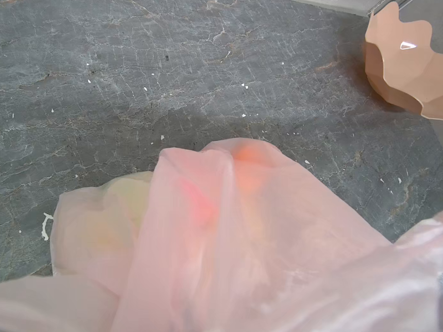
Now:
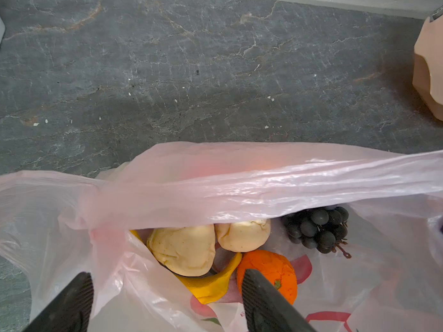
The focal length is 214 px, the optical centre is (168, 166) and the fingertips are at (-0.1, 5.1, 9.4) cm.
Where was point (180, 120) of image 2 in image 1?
[152, 110]
